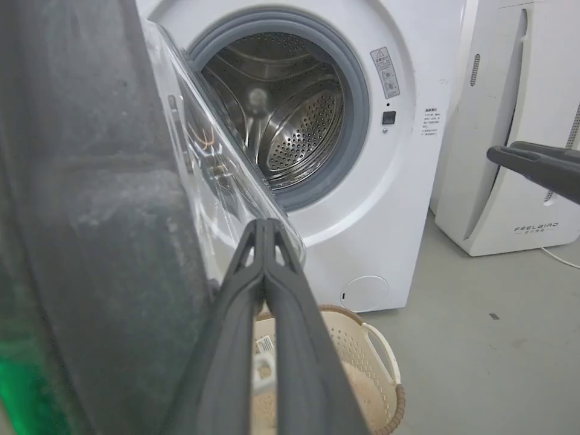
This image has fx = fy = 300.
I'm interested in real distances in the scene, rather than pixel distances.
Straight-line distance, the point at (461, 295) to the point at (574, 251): 466 mm.
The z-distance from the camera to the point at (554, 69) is 656 mm.
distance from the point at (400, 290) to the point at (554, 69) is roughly 608 mm
